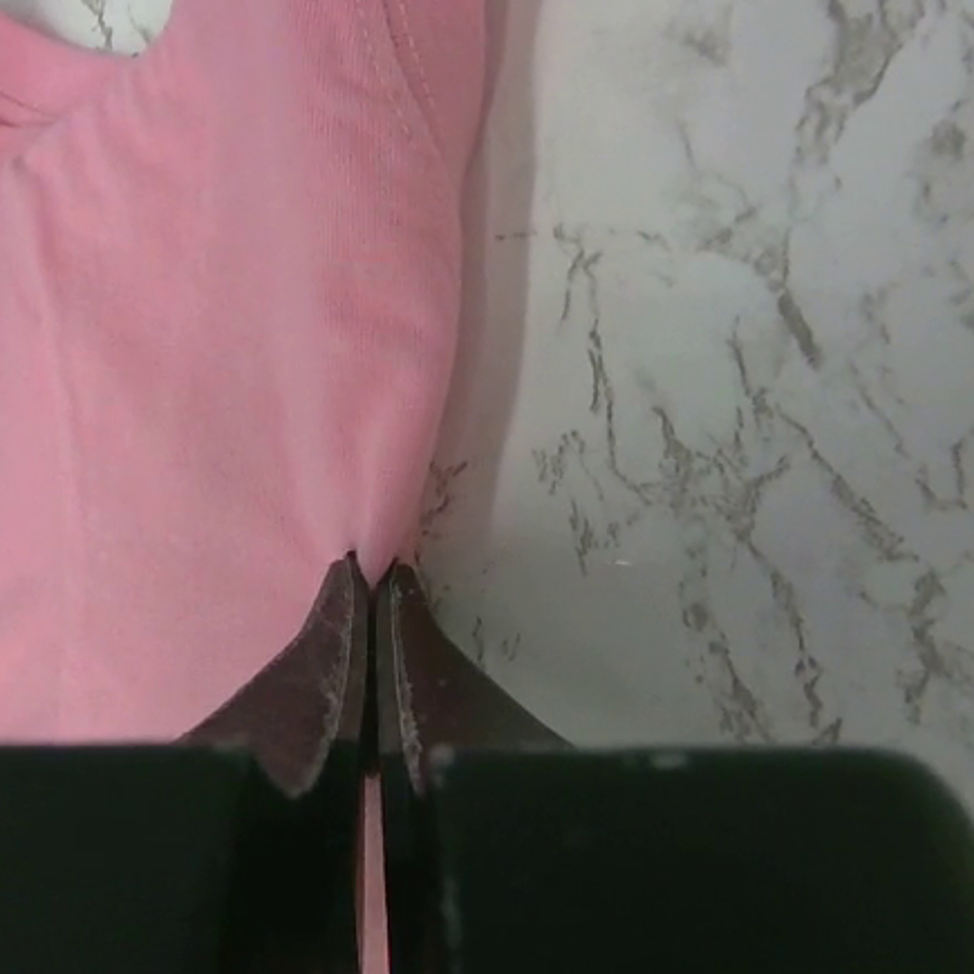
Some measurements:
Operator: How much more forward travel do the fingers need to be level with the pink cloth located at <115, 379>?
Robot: Roughly 2.1 in ahead of the tips.
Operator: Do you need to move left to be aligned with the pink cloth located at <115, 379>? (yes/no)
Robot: yes
